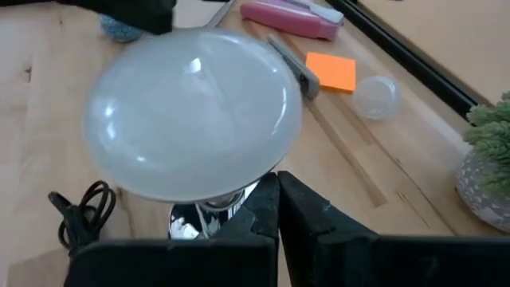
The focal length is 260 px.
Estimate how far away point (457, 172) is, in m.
0.274
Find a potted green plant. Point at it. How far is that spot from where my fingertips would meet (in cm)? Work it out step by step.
Where the fingertips would meet: pixel (280, 187), depth ~ 10.9 cm
Potted green plant: pixel (484, 171), depth ~ 23.1 cm
Ahead = object depth - fingertip depth = 23.1 - 10.9 = 12.2 cm
Right of the fingertips ~ 19.6 cm
Down from the fingertips ~ 0.7 cm
Straight-line distance = sqrt(ahead**2 + right**2 + down**2) = sqrt(12.2**2 + 19.6**2 + 0.7**2) = 23.1 cm
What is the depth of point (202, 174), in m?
0.099
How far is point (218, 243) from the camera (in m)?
0.035
